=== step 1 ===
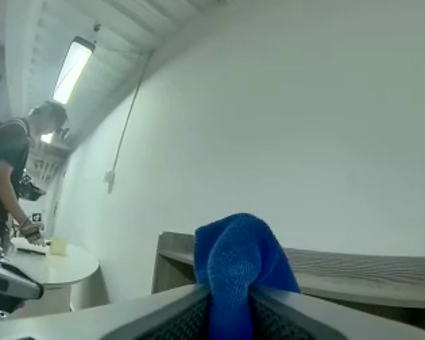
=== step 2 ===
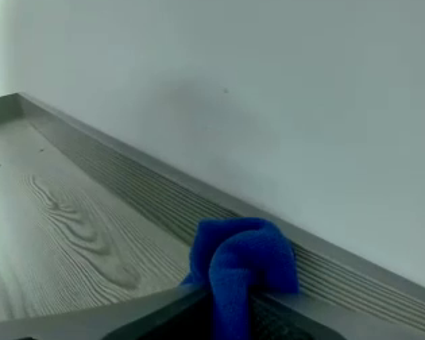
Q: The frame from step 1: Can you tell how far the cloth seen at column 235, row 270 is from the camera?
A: roughly 9.4cm
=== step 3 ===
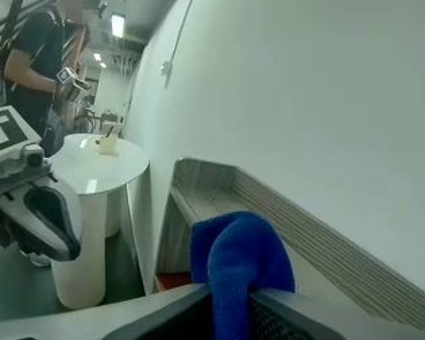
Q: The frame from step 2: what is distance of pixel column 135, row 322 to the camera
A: roughly 5.7cm
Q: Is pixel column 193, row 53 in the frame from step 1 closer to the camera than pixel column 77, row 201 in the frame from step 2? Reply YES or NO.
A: NO
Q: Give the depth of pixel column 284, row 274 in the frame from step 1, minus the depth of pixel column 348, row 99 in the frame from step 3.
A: -12.4cm
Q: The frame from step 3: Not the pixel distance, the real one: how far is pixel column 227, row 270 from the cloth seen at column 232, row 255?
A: roughly 0.9cm
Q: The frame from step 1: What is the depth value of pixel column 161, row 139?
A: roughly 106.4cm
